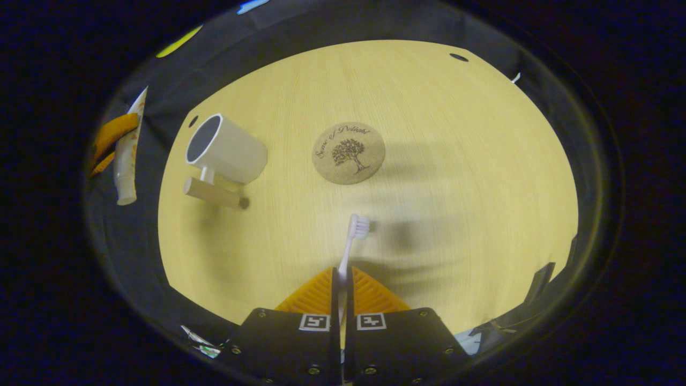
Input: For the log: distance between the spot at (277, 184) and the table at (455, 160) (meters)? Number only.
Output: 0.23
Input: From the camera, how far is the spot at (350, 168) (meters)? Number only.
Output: 0.19
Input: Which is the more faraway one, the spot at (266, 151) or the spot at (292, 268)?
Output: spot at (266, 151)
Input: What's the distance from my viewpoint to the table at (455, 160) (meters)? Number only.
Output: 0.17
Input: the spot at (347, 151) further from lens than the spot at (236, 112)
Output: No
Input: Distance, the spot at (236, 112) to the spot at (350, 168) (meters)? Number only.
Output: 0.34
